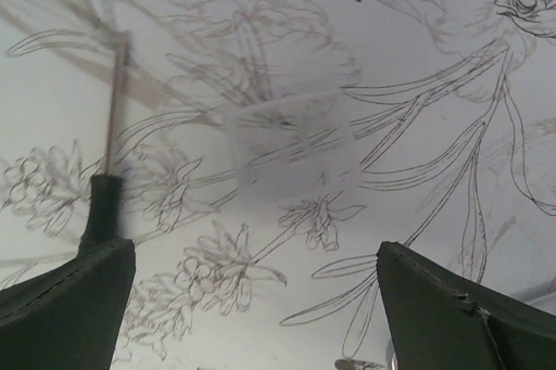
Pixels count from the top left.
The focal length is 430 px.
Q: Where does the screwdriver at <104, 186> sit laterally compared with the fingertips? Report lengths in metres. A rough figure will do. Answer in JSON. Count right as positive.
A: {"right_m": -0.07}
Q: Report the distance the cloudy translucent plastic lid at <291, 142> lies ahead of the fingertips along the gripper's heading. Report lengths in metres. A rough figure will do. Answer in JSON.
A: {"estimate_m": 0.08}
Q: How far forward until the jaws are level with the screwdriver at <104, 186>? Report lengths in metres. A rough figure will do. Answer in JSON.
A: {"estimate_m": 0.06}
Q: Which direction and how far sideways to align the fingertips with the cloudy translucent plastic lid at <291, 142>? Report lengths in metres. A rough figure will do. Answer in JSON. Use signs: + is right.
A: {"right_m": 0.02}
